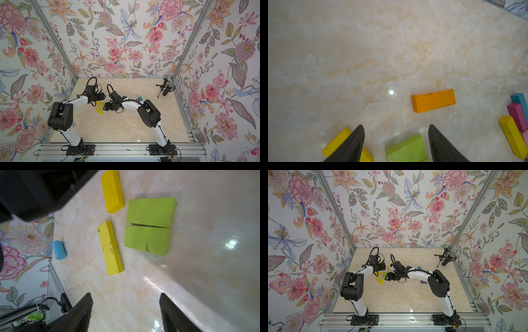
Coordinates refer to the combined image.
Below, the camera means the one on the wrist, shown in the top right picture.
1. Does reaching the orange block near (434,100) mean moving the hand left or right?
right
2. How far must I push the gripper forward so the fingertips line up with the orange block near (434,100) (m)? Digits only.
0.065
